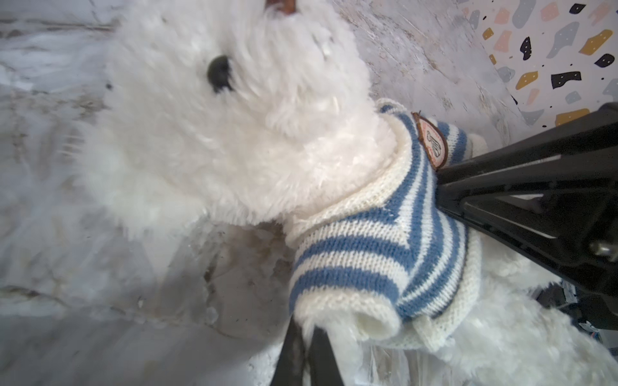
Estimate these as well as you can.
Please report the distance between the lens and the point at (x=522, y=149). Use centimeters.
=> 11.7 centimeters
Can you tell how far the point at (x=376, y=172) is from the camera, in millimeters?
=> 104 millimeters
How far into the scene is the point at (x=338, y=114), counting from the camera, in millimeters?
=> 85 millimeters
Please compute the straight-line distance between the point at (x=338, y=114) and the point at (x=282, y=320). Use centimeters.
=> 12.0 centimeters
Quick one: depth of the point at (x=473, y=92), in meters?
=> 0.393 meters
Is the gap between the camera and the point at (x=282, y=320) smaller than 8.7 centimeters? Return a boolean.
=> False
